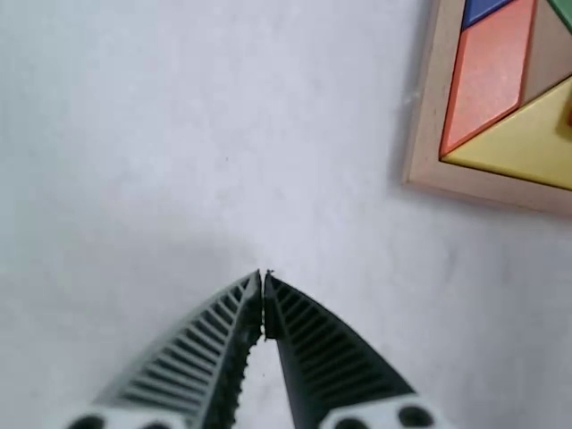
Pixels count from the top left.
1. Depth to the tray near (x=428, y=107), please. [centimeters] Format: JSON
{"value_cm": 15.3}
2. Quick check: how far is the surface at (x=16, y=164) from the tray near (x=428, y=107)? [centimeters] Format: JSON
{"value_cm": 15.4}
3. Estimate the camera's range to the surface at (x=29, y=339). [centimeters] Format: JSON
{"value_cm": 14.2}
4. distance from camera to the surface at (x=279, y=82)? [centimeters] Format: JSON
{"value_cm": 15.5}
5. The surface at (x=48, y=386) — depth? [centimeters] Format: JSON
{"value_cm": 14.0}
